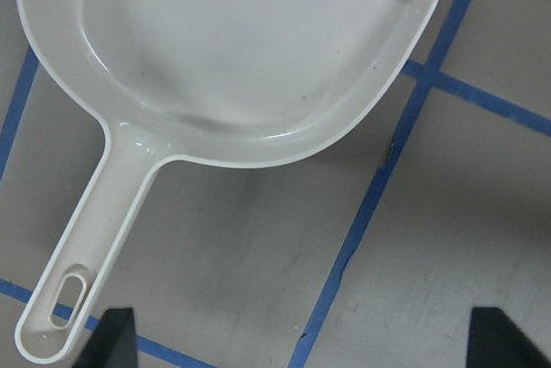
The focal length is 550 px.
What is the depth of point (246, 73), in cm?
35.0
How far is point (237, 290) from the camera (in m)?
0.38
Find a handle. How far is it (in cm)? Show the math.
Location: (77, 270)
Opposite edges: (40, 362), (141, 128)
Size in the image = √((141 − 40)² + (362 − 128)²) = 255 px
True size ≈ 13.3 cm
Depth = focal length × true size ÷ size in the image = 550 × 13.3 ÷ 255 = 28.7 cm
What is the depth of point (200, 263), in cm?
37.3
